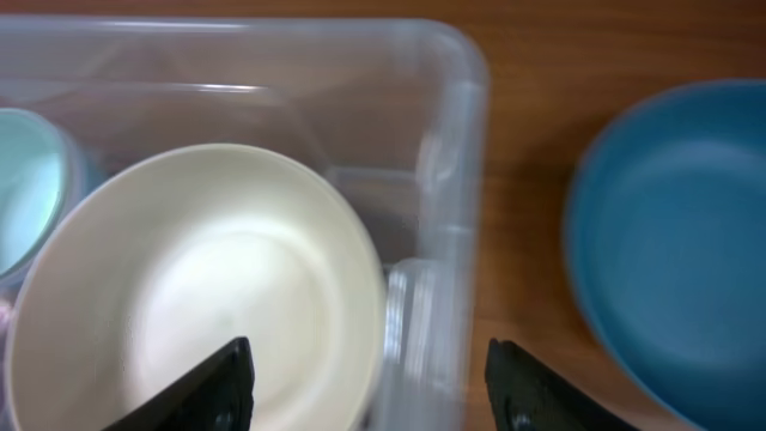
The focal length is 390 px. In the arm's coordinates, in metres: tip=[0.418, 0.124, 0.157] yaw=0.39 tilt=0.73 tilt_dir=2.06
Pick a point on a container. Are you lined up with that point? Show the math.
Container: pixel (350, 93)
Where the gripper would land if lowered vertically: (399, 344)
Gap right in the image ≈ -0.022 m
Gap up in the image ≈ 0.123 m
Image right, in the arm's axes = (cos(yaw), sin(yaw)) = (cos(0.39), sin(0.39)) = (0.925, 0.380)
Image up, in the arm's axes = (-sin(yaw), cos(yaw)) = (-0.380, 0.925)
Move = gap right * image right + gap up * image up = -0.022 * (0.925, 0.380) + 0.123 * (-0.380, 0.925) = (-0.067, 0.105) m
Goal = tip + move = (0.418, 0.124) + (-0.067, 0.105) = (0.351, 0.229) m
Distance to move = sqrt((-0.067)^2 + 0.105^2) = 0.125 m
Lined up (within 0.02 m)? 0.125 >= 0.02, so no
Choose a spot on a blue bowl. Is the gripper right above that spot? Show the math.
Blue bowl: pixel (666, 220)
Where the gripper would land if lowered vertically: (399, 344)
Gap right in the image ≈ 0.174 m
Gap up in the image ≈ 0.077 m
Image right, in the arm's axes = (cos(yaw), sin(yaw)) = (cos(0.39), sin(0.39)) = (0.925, 0.380)
Image up, in the arm's axes = (-sin(yaw), cos(yaw)) = (-0.380, 0.925)
Move = gap right * image right + gap up * image up = 0.174 * (0.925, 0.380) + 0.077 * (-0.380, 0.925) = (0.132, 0.137) m
Goal = tip + move = (0.418, 0.124) + (0.132, 0.137) = (0.550, 0.261) m
Distance to move = sqrt(0.132^2 + 0.137^2) = 0.190 m
Lined up (within 0.02 m)? 0.190 >= 0.02, so no
